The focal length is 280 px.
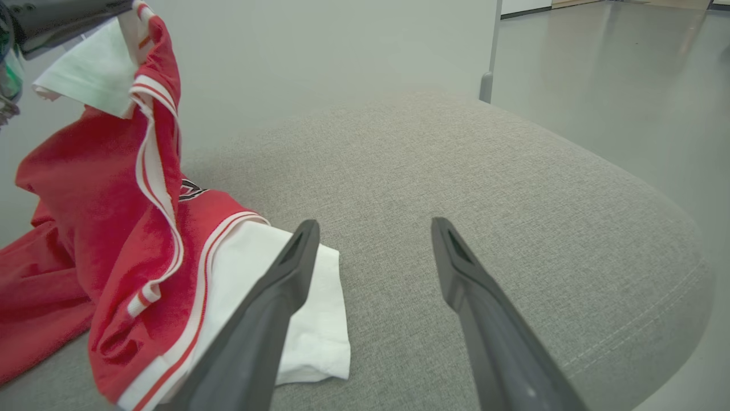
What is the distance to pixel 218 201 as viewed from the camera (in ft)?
0.75

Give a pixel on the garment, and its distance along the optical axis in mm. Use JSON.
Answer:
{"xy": [114, 189], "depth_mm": 192}

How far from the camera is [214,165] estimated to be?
1.130ft

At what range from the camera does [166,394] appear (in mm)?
141

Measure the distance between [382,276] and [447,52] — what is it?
2.688ft

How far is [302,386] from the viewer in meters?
0.16

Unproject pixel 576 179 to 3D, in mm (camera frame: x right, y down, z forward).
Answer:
(203, -25, 263)

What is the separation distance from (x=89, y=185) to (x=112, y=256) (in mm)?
52

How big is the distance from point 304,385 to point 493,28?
979mm

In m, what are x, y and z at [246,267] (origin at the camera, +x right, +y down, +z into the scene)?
(-0.075, 0.040, 0.181)

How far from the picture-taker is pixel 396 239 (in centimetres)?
22.5

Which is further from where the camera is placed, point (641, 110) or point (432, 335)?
point (641, 110)

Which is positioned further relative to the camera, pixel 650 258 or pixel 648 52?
pixel 648 52

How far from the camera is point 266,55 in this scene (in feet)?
2.16

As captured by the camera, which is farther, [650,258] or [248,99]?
[248,99]

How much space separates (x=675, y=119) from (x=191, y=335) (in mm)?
1759

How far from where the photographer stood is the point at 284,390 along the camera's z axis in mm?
161

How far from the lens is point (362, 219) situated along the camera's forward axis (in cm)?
24.4
